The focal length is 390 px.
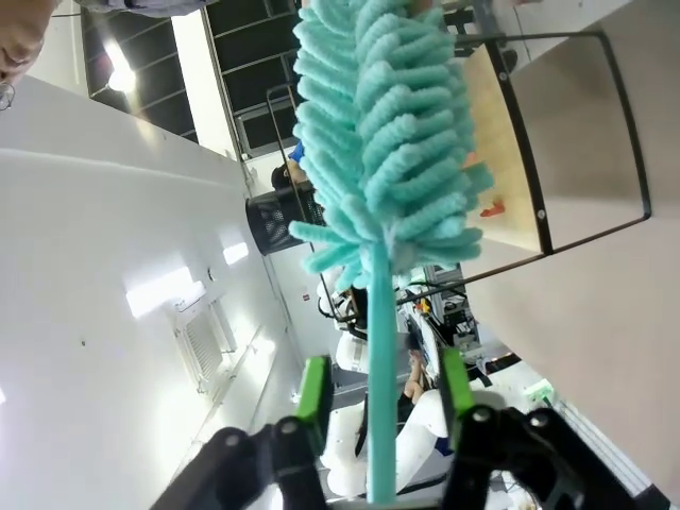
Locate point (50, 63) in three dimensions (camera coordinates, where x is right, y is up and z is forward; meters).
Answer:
(-4.111, 2.956, 3.997)

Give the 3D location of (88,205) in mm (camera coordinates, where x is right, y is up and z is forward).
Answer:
(-1470, 361, 2008)

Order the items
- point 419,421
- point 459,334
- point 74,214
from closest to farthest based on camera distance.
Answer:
1. point 419,421
2. point 74,214
3. point 459,334

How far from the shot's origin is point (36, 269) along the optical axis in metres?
1.481

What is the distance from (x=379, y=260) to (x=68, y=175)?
2360mm

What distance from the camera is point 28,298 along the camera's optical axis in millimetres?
1387

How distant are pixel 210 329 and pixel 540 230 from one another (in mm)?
3335

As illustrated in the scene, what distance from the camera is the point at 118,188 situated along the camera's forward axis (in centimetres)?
238.5

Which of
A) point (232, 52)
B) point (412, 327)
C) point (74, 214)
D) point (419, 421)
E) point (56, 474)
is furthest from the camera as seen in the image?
point (232, 52)

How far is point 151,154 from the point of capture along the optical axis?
297.2 centimetres

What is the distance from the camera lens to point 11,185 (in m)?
1.355

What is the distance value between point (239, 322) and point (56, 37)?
5.274 m

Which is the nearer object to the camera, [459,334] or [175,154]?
[459,334]

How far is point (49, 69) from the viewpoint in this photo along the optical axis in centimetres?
397.9

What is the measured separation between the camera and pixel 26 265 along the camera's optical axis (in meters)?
1.411

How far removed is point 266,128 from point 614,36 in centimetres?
616.7

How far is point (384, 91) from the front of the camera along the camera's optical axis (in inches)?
5.01

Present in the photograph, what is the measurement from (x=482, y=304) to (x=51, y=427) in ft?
5.943

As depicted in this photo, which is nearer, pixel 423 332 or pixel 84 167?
pixel 84 167

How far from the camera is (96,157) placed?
6.997 ft

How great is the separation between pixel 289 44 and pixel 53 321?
554.9 centimetres

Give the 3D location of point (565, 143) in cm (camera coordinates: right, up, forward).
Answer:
(31.7, 16.4, 43.9)
